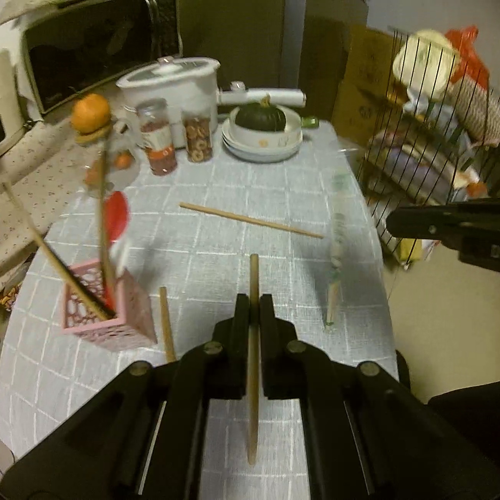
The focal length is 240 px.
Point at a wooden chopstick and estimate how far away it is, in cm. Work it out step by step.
Pixel: (183, 205)
Edge pixels: (179, 203), (323, 237)
Span in pixels = sqrt((323 - 179)^2 + (237 - 203)^2) = 148 px
Physical span ≈ 24.0 cm
Distance = focal length * physical span / span in pixels = 240 * 24.0 / 148 = 38.9 cm
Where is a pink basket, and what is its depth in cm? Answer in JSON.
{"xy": [130, 330], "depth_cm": 19.5}
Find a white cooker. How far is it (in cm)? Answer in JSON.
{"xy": [183, 82], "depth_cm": 36.0}
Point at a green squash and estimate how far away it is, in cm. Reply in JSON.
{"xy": [264, 117], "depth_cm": 39.9}
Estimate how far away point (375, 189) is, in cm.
60.6
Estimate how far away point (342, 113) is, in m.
0.975
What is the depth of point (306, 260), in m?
0.331
